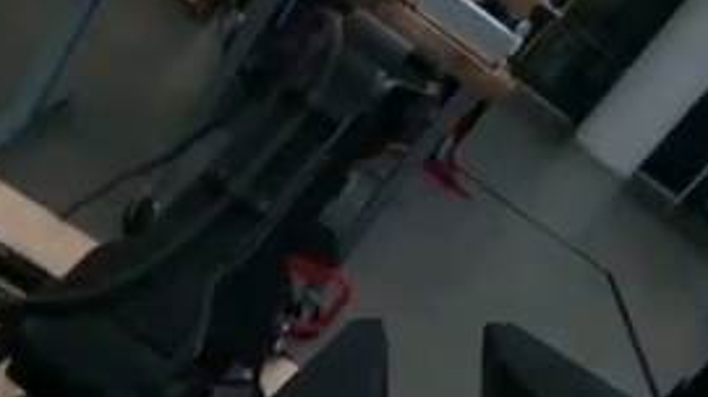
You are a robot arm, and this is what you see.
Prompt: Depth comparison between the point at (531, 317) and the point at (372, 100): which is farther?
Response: point at (531, 317)

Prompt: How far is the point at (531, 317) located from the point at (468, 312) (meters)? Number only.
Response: 0.51

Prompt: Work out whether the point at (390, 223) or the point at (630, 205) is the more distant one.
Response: point at (630, 205)

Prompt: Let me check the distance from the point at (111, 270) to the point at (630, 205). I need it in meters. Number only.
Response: 5.90

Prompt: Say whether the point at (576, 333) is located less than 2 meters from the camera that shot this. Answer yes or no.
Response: No

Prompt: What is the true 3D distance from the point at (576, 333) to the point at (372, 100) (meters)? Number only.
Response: 3.90

